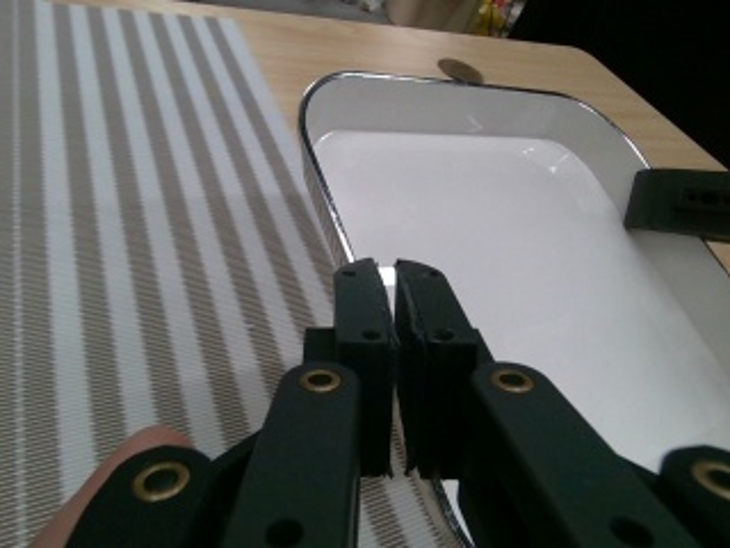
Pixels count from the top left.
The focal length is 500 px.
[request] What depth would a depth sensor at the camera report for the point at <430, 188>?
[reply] About 21.2 centimetres
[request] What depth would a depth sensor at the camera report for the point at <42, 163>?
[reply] About 25.0 centimetres
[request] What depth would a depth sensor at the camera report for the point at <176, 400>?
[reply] About 19.4 centimetres
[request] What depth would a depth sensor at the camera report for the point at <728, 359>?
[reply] About 19.8 centimetres
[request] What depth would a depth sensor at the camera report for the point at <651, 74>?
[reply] About 114.7 centimetres
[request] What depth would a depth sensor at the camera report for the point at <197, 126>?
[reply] About 31.0 centimetres
